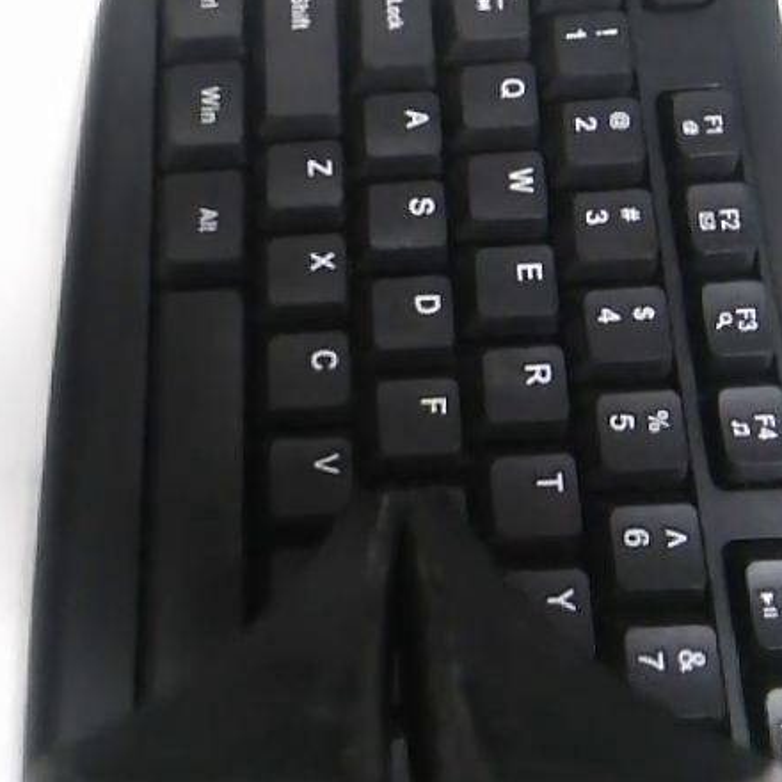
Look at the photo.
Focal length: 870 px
my fingertips and the keyboard at (450,224): how far apart? Roughly is fine. Tell me briefly.

7 centimetres, roughly.

